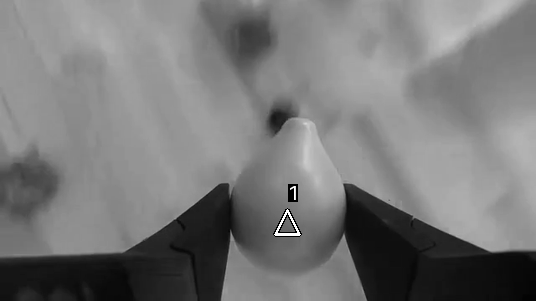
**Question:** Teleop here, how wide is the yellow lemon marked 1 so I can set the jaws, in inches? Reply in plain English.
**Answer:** Looks like 1.6 inches.

